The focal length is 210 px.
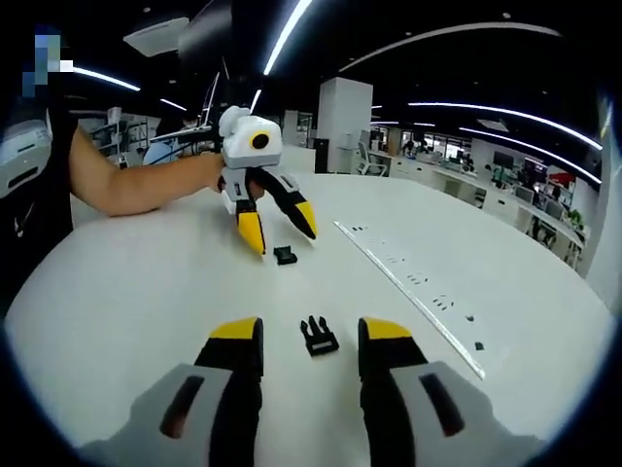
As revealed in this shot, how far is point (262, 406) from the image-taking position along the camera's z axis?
0.08 meters

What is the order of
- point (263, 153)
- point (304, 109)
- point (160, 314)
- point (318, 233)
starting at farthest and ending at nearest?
point (304, 109)
point (318, 233)
point (263, 153)
point (160, 314)

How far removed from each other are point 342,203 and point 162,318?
372 millimetres

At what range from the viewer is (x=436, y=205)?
48.0cm

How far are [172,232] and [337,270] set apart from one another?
0.810ft

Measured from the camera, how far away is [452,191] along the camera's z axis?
2.21m

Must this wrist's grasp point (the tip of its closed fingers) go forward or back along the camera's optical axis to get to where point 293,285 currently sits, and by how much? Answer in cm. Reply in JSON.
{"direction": "forward", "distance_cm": 5.6}

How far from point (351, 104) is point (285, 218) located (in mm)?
4875

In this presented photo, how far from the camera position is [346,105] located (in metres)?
4.06

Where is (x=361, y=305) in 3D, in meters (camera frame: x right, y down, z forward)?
(0.044, 0.063, 0.163)

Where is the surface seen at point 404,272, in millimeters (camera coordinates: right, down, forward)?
(105, 45, 207)

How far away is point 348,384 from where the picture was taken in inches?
3.87

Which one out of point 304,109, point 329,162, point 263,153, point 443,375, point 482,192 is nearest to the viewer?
point 443,375

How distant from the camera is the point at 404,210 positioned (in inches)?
16.23

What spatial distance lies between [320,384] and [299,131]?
5904 millimetres

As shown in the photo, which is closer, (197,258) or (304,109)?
(197,258)

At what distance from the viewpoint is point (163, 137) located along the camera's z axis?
59.3cm

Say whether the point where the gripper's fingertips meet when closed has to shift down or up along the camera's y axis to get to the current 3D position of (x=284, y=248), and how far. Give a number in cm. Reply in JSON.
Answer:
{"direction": "up", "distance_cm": 3.7}

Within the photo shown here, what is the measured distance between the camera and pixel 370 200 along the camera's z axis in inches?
17.87

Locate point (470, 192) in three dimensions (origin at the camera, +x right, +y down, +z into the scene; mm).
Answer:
(2197, -548, 2122)

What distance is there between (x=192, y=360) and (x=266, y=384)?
5.3 centimetres

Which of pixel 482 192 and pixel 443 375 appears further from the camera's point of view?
pixel 482 192

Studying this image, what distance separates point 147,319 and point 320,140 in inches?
195.05

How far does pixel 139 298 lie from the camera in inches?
5.45

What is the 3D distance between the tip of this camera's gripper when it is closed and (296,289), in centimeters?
5.7

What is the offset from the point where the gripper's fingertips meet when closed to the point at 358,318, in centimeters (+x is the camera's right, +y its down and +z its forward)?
(2.7, 1.3, 2.2)

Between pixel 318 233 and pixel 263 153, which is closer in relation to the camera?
pixel 263 153
